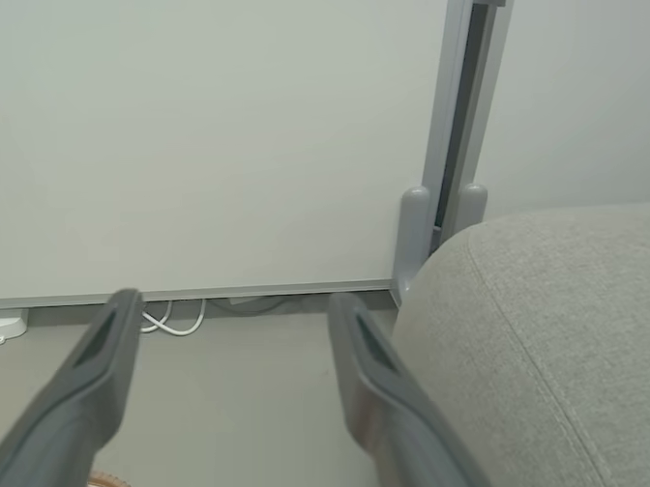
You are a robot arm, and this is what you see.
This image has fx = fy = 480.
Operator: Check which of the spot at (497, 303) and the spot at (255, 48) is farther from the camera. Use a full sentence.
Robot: Comparing the spot at (255, 48) and the spot at (497, 303), the more distant object is the spot at (255, 48).
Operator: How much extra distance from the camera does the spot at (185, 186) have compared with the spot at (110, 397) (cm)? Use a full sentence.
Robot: Compared with the spot at (110, 397), the spot at (185, 186) is farther from the lens by 59 cm.
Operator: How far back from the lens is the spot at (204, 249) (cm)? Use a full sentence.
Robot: In this image, the depth of the spot at (204, 249) is roughly 72 cm.
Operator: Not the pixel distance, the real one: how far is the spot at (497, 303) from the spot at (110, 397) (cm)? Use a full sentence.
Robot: The estimated distance from the spot at (110, 397) to the spot at (497, 303) is 31 cm.
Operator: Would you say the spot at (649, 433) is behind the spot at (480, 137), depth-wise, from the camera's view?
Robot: no
